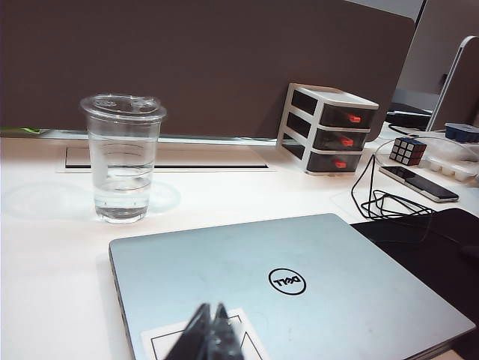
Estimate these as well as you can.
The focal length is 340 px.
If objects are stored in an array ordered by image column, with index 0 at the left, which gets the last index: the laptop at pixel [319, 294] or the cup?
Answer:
The laptop.
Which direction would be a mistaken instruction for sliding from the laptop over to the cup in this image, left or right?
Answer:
Right.
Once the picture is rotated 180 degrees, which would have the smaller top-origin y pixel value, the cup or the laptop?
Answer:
The laptop.
